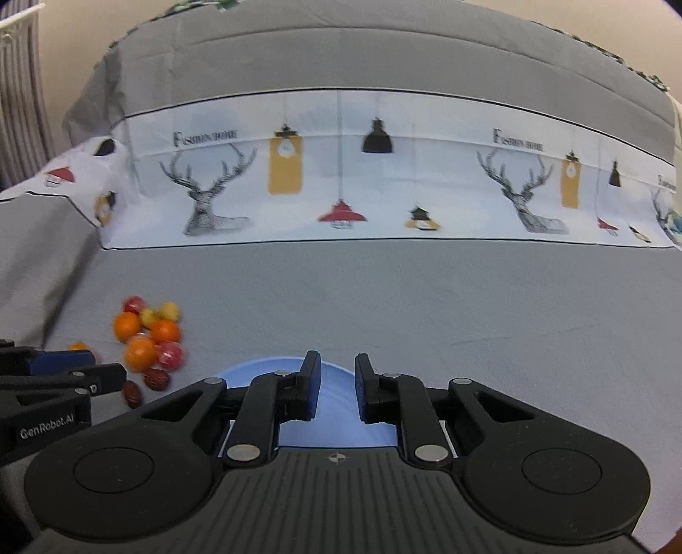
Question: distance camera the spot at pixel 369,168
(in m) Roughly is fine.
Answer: Approximately 0.55 meters.

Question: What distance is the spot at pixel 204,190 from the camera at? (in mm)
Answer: The spot at pixel 204,190 sits about 546 millimeters away.

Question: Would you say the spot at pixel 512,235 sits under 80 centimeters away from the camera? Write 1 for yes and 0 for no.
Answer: 1

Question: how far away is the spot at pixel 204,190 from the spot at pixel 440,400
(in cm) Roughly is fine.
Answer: Somewhere around 58 centimeters.

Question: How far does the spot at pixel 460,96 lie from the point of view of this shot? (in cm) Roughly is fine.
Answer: Around 49 centimeters.

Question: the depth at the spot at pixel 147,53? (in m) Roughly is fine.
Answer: About 0.42 meters.

